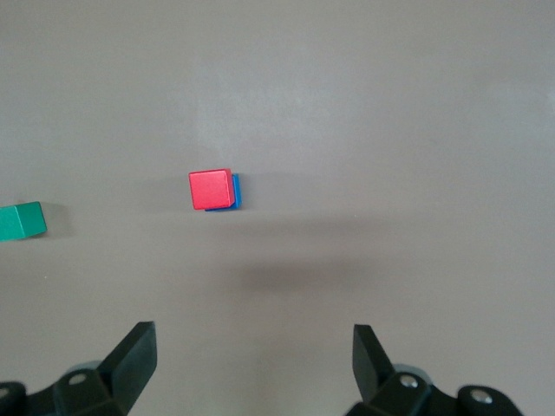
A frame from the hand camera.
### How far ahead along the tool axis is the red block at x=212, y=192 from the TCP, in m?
Estimated 0.28 metres.

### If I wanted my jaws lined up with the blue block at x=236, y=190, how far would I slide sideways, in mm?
It's 50 millimetres to the left.

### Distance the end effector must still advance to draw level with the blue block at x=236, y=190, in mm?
Approx. 340 millimetres.

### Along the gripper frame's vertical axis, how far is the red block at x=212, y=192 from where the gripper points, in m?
Shift 0.05 metres up.

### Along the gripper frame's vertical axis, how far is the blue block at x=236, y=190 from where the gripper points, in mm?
Move 49 millimetres up.

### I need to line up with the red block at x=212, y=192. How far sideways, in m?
Around 0.07 metres to the left.

